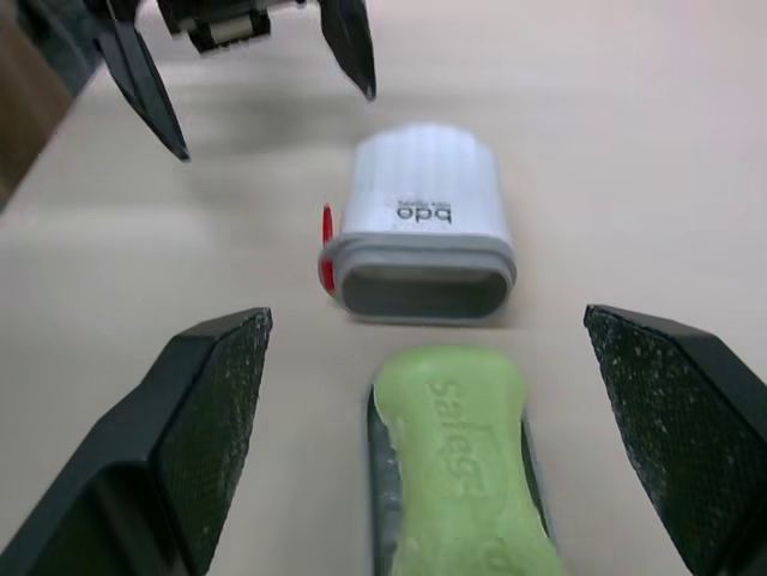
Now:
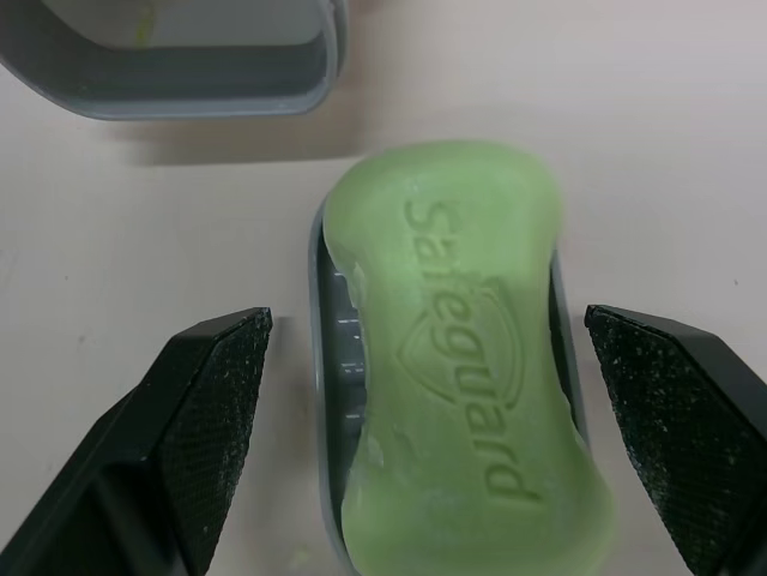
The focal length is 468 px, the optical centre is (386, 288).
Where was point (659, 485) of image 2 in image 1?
on the gripper
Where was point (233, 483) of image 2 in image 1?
on the gripper
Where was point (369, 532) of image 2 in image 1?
out of view
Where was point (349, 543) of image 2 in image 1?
out of view
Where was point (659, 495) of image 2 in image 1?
on the gripper
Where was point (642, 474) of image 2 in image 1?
on the gripper
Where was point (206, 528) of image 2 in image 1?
on the gripper
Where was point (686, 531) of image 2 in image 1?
on the gripper
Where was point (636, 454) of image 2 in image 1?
on the gripper
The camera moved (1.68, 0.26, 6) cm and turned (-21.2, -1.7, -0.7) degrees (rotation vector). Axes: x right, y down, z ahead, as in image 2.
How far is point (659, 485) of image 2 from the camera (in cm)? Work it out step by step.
Same point in image 1: it moves with the camera, so can't triangulate
Depth ≈ 7.6 cm
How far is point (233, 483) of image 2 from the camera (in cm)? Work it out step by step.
Same point in image 1: it moves with the camera, so can't triangulate
Depth ≈ 8.0 cm
